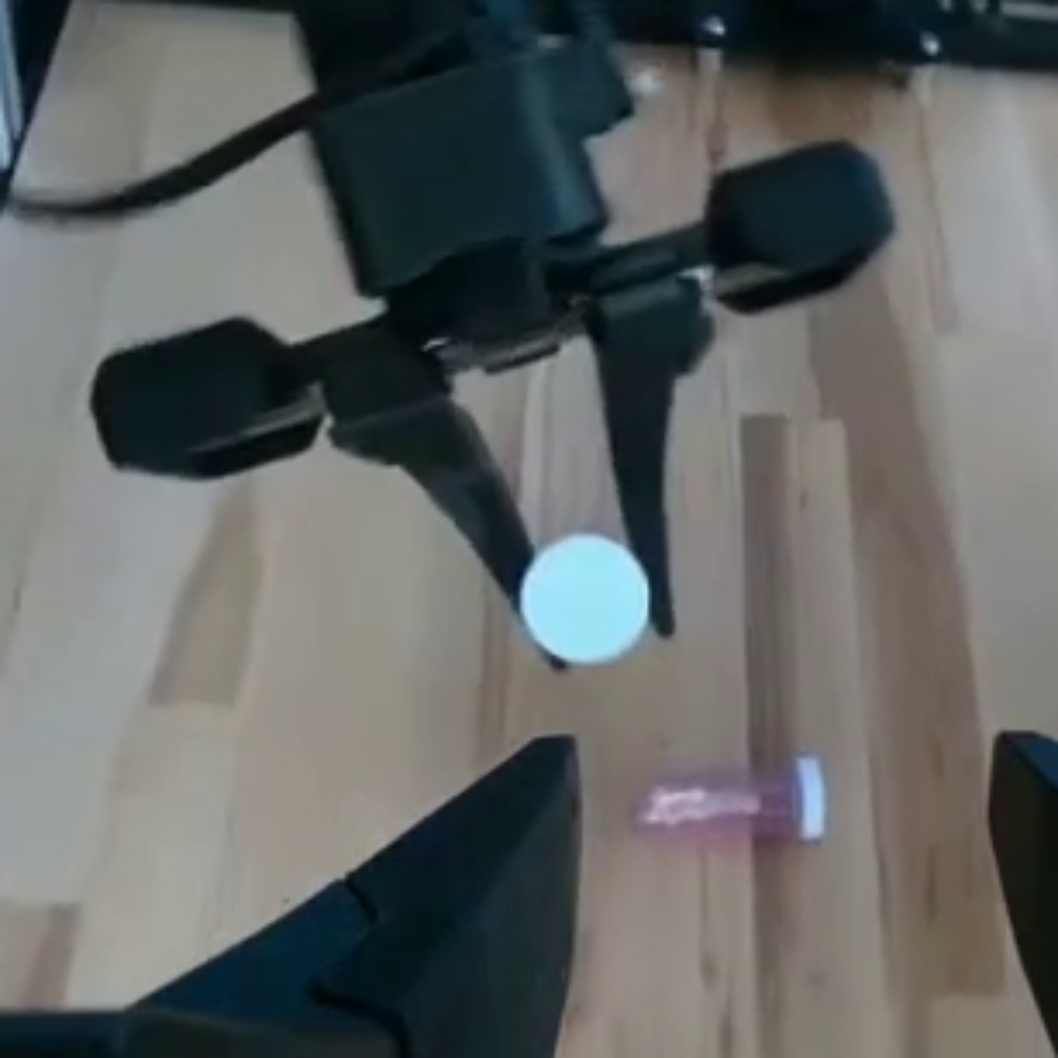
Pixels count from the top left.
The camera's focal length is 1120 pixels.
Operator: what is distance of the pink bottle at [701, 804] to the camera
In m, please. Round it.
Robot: 0.39 m
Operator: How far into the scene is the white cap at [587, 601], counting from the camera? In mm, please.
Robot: 217 mm
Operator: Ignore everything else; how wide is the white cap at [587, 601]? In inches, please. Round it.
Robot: 1 in
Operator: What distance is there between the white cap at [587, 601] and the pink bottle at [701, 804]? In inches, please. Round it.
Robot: 7 in
